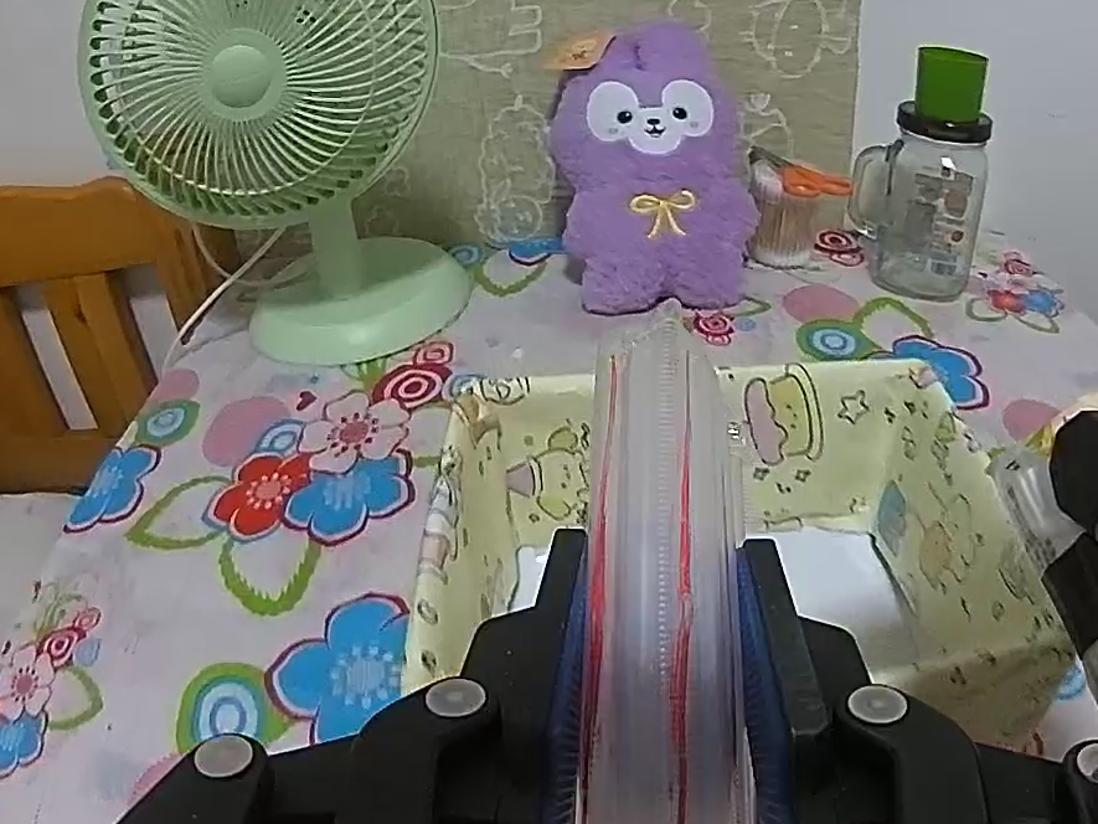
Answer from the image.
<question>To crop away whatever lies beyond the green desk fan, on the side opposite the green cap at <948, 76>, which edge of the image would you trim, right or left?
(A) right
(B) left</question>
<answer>(B) left</answer>
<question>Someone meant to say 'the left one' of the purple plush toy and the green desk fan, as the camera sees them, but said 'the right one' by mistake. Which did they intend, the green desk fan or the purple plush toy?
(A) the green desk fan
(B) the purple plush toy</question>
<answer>(A) the green desk fan</answer>
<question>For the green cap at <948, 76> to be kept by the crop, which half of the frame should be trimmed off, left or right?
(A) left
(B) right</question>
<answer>(A) left</answer>
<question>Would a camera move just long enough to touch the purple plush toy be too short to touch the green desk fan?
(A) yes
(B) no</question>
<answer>(B) no</answer>
